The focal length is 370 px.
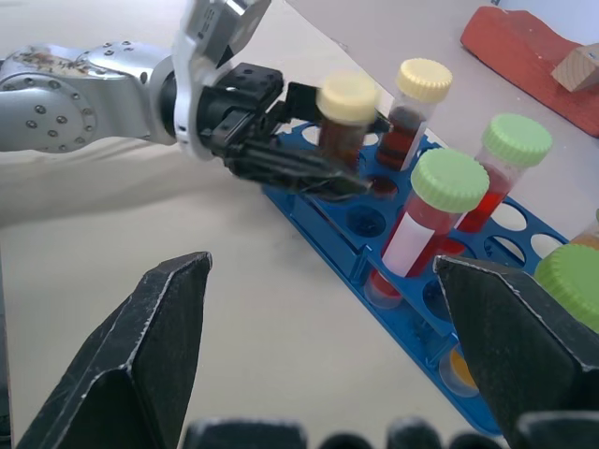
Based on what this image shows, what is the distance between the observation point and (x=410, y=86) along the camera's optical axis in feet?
0.760

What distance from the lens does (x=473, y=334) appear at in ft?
0.279

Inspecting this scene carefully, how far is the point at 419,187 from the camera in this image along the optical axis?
0.172 m

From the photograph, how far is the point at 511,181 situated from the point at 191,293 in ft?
0.641

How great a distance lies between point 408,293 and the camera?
8.41 inches

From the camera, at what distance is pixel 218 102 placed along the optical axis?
21.7cm

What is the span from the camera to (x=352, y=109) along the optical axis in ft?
0.672

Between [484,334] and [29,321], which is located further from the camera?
[29,321]

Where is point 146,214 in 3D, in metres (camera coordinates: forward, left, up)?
(0.276, 0.112, 0.007)

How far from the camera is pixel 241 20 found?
0.200 meters

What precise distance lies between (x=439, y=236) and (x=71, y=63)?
235 mm

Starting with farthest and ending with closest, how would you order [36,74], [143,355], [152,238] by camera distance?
[152,238] > [36,74] > [143,355]

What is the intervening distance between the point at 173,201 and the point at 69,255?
0.080 meters

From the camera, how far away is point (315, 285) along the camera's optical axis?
26.3cm

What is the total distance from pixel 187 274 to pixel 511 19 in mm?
620

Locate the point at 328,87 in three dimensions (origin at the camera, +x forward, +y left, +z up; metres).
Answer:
(0.209, -0.019, 0.077)

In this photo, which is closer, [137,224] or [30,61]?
[30,61]

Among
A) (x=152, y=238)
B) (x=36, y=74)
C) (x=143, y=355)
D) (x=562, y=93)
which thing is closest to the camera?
(x=143, y=355)

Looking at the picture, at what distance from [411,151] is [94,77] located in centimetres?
21.0

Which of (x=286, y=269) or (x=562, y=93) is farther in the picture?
(x=562, y=93)

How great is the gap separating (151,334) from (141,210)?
235mm

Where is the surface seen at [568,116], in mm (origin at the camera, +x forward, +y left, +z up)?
(435, -323, 128)

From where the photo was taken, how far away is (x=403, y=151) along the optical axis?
0.263 meters
